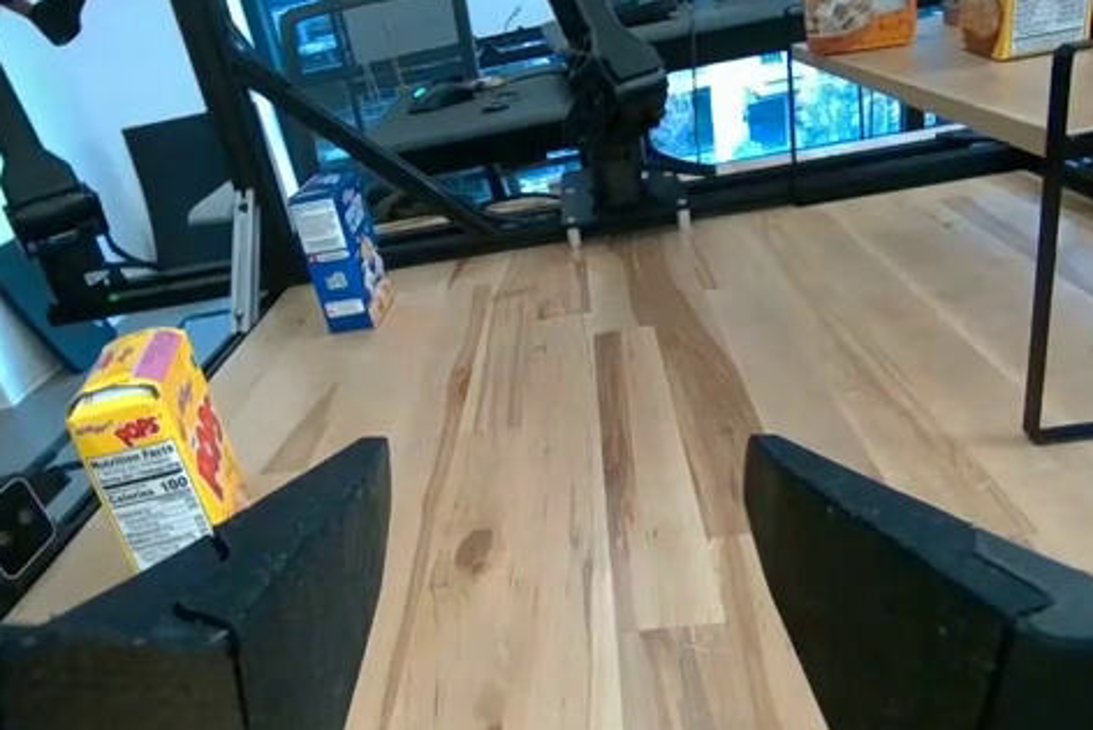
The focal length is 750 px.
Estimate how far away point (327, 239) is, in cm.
61.1
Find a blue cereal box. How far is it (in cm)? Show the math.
Location: (329, 209)
Edge pixels: (317, 174), (364, 327)
Apparent size = √((364 − 317)² + (327 − 174)²) = 160 px
Actual size ≈ 13.3 cm
Distance from the camera = focal length × actual size ÷ apparent size = 750 × 13.3 ÷ 160 = 62.3 cm
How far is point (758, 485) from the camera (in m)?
0.101
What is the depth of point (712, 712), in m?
0.265
